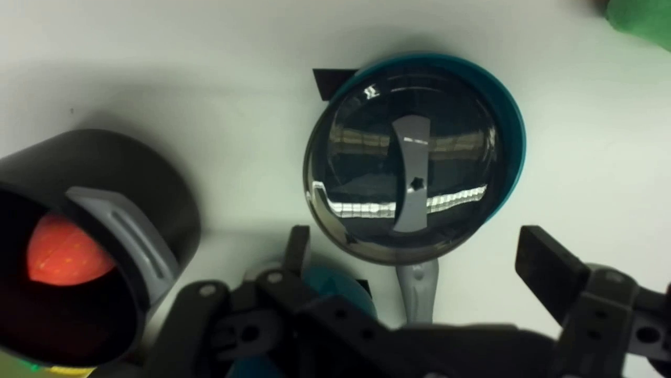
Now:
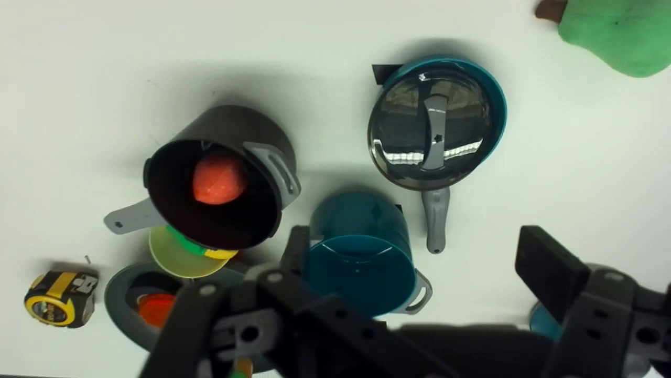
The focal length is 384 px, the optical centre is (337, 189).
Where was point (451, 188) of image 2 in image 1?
[440, 260]
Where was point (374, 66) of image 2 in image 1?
[317, 71]
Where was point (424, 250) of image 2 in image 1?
hidden
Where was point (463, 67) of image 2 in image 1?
[453, 70]
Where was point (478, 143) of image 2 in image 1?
[480, 188]
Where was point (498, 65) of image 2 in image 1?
[508, 71]
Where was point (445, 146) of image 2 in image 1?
[429, 194]
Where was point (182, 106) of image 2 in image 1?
[25, 130]
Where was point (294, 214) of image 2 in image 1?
hidden
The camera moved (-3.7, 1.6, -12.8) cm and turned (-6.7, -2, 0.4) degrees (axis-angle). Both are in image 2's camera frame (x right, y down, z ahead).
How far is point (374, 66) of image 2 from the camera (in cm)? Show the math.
Match in image 1: (317, 71)
Lens distortion: small
Corrected for the turn = (317, 71) rotated by (6.7, 2, -0.4) degrees = (329, 20)
Shift in y = 20 − 66 = -46 px
Pixels from centre = 20 − 189 = -169 px
Depth = (focal length × move down − pixels from centre × move ahead) / shift = (384 × 1.6 − (-169) × (-12.8)) / (-46) = (614.4 − 2163.2) / (-46) = -1548.8 / (-46) = 33.7 cm
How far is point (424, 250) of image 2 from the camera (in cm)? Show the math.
Match in image 1: hidden, so can't triangulate
Estimated depth ≈ 45.4 cm
